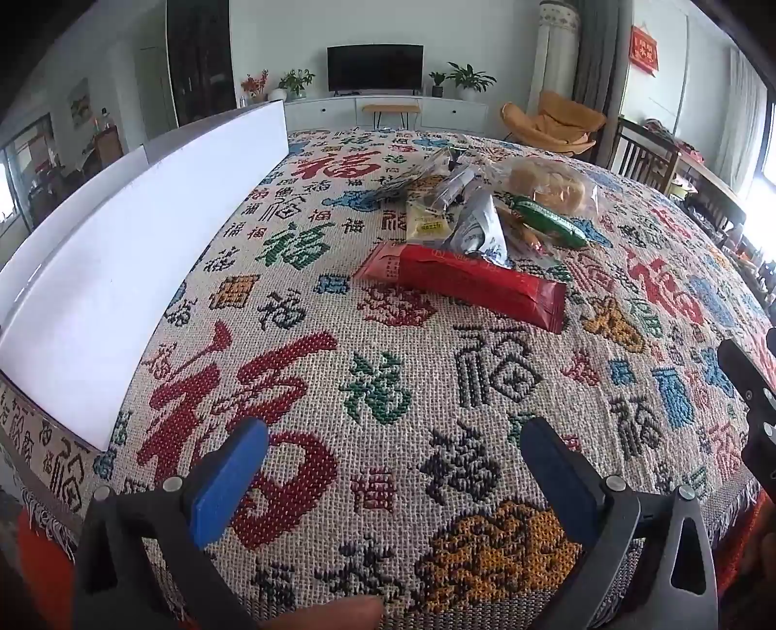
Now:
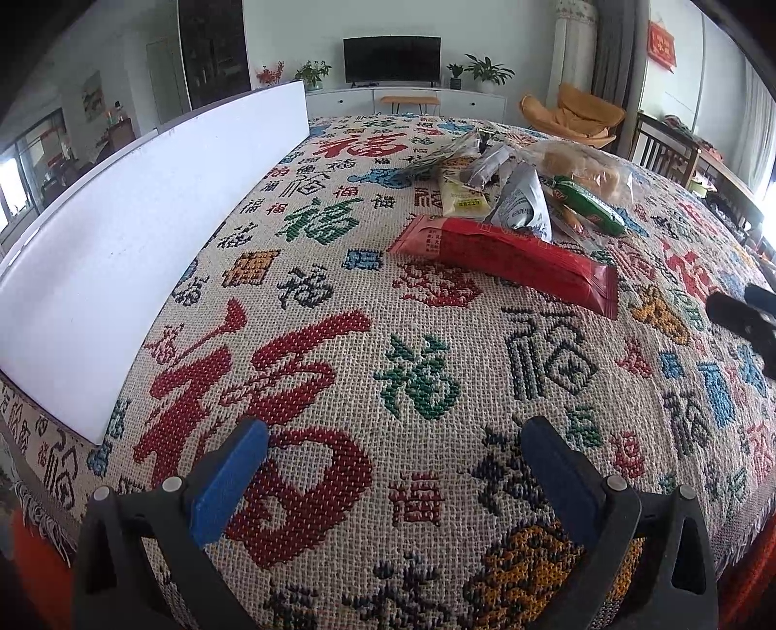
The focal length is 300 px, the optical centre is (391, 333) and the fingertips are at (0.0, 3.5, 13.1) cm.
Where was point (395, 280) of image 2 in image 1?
[359, 303]
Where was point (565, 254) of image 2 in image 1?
[512, 275]
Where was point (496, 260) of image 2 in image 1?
[449, 283]
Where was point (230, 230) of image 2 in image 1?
[215, 254]
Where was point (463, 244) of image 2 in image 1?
[418, 269]
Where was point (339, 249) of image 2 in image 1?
[311, 274]
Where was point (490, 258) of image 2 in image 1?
[443, 281]
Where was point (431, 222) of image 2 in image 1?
[392, 249]
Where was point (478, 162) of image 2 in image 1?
[442, 185]
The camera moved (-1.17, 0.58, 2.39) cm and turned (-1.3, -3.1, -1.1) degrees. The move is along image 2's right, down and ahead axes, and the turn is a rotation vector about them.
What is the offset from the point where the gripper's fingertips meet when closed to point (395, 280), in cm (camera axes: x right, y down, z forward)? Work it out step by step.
In image 1: (359, 303)
Lens distortion: small
Corrected for the turn = (359, 303) rotated by (1.3, 3.1, 1.1) degrees = (376, 296)
Parallax in x = 376 − 395 = -19 px
Pixels from centre = 376 − 391 = -15 px
Depth = (focal length × move right − pixels from centre × move ahead) ÷ parallax = (300 × (-1.17) − (-15) × 2.39) ÷ (-19) = (-351 − (-35.85)) ÷ (-19) = -315.15 ÷ (-19) = 16.6 cm
Right of the camera = (x − centre x) × depth ÷ focal length = (395 − 391) × 16.6 ÷ 300 = 0.2 cm
Down from the camera = (y − centre y) × depth ÷ focal length = (280 − 333) × 16.6 ÷ 300 = -2.9 cm
Offset = (right, down, depth) − fingertips = (0.2, -2.9, 16.6) − (0.0, 3.5, 13.1) = (0.2, -6.4, 3.5) cm
Would closing now pinch that exact spot? no
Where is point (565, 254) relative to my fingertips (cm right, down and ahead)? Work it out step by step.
In image 1: (512, 275)
Lens distortion: too large to triangulate
Depth by eye ≈ 13.8 cm
Right of the camera ≈ 9.4 cm
Down from the camera ≈ -4.3 cm
Offset = (right, down, depth) − fingertips = (9.4, -4.3, 13.8) − (0.0, 3.5, 13.1) = (9.4, -7.8, 0.7) cm
Would closing now pinch that exact spot? no
